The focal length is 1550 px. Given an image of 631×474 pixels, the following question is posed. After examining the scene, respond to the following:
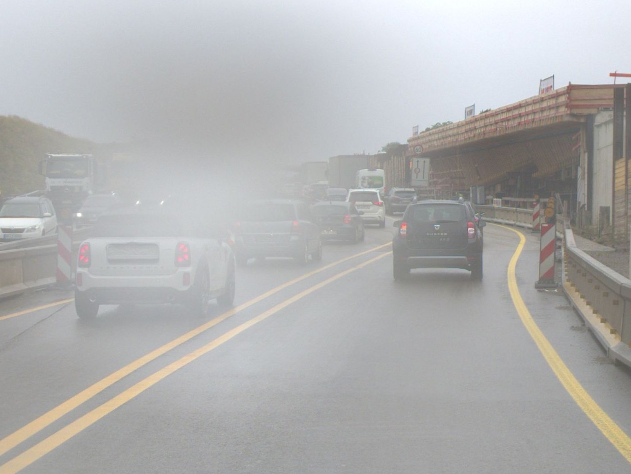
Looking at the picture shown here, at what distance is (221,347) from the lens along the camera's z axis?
56.3ft

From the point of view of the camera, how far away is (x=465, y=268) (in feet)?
102

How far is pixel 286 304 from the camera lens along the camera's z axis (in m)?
23.9

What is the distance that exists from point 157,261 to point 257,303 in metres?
4.10

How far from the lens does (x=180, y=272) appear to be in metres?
20.7

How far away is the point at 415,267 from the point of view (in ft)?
99.5

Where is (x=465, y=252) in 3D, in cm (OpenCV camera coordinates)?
(282, 30, 2925)

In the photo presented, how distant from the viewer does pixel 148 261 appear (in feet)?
67.7

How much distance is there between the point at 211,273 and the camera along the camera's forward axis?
68.1 feet

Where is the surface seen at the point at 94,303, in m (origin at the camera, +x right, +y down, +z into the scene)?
(-2.92, 0.87, 20.59)

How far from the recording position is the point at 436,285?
29111 mm

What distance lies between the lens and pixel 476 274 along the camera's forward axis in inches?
1145

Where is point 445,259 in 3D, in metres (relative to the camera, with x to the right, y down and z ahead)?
(2.53, 0.43, 30.17)
